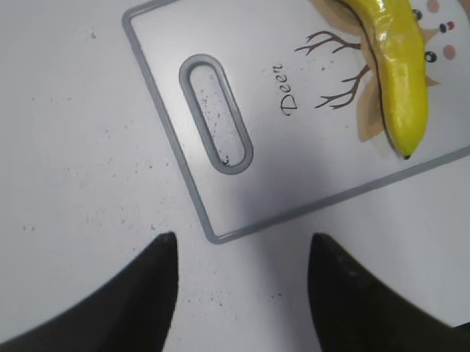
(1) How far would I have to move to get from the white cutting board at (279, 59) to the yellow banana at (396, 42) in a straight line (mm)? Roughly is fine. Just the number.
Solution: 92
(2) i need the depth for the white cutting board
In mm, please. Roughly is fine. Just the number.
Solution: 311
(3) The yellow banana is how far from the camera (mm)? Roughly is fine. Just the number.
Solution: 271
